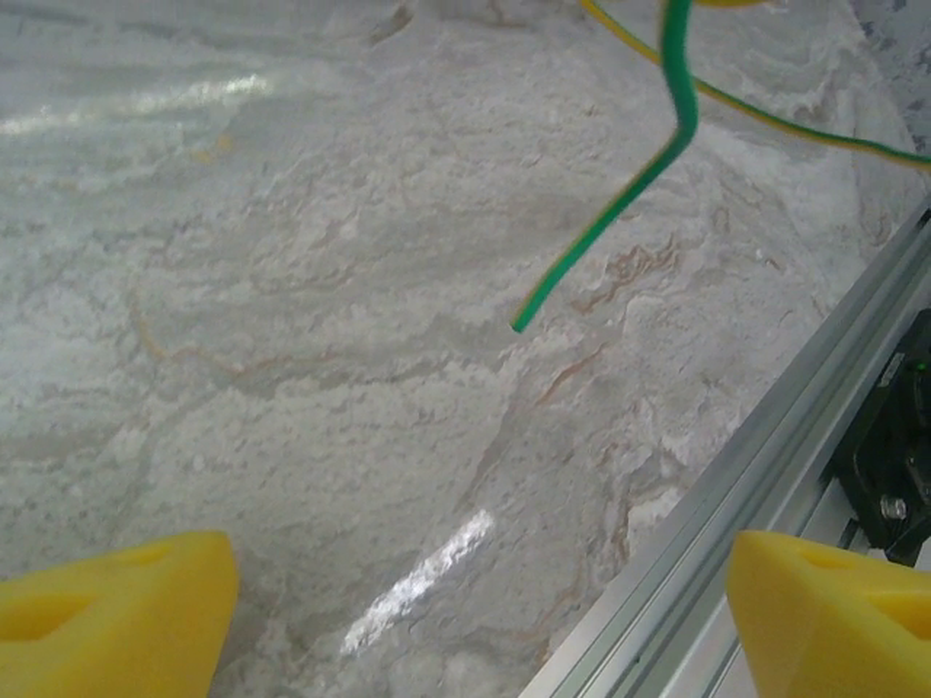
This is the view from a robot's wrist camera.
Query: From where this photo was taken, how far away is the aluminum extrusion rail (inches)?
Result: 7.7 in
